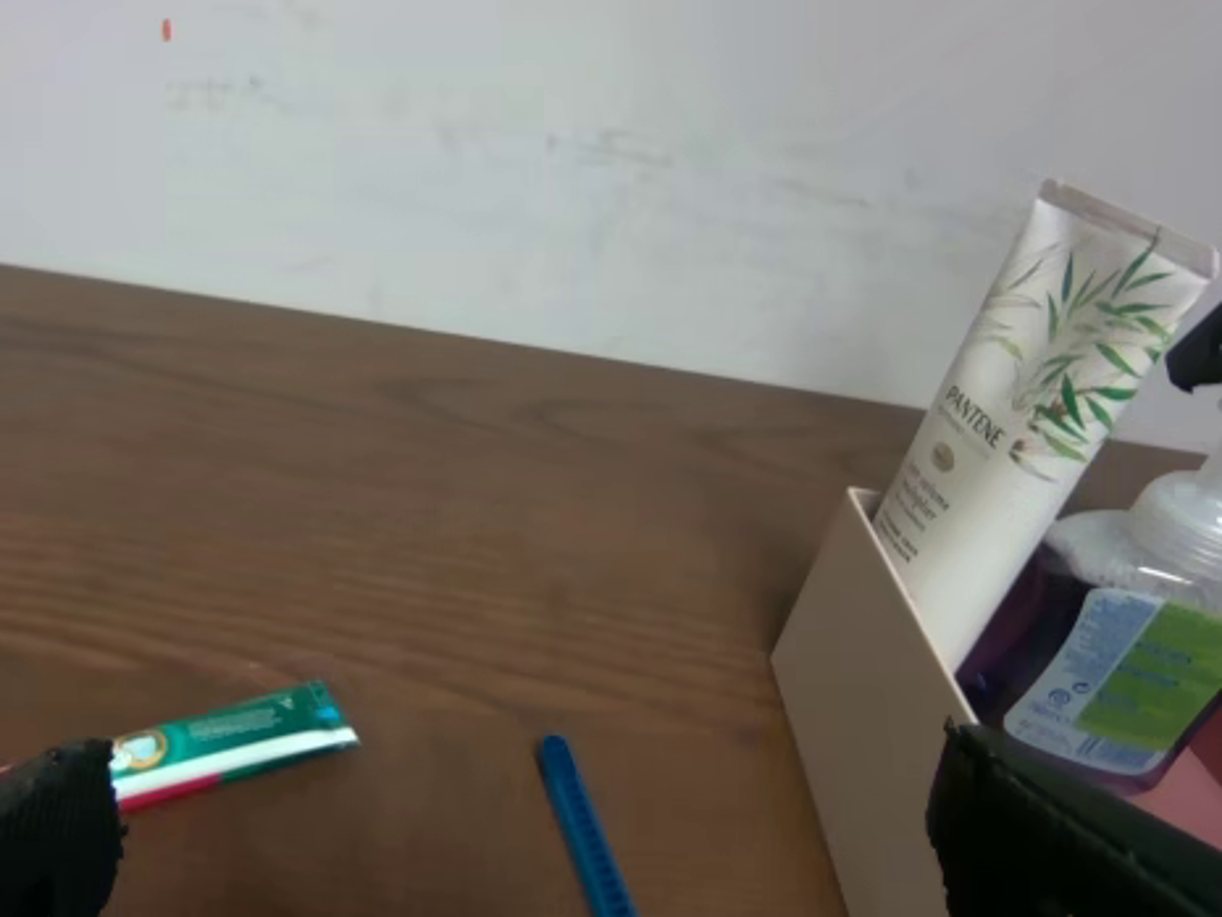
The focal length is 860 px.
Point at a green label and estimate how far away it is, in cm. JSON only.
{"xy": [1194, 647], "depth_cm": 28.4}
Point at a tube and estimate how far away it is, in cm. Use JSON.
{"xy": [1099, 285], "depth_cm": 23.5}
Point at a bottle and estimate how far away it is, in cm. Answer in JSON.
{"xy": [1147, 608], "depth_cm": 28.3}
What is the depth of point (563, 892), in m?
0.263
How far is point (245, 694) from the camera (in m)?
0.306
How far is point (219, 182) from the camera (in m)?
0.549
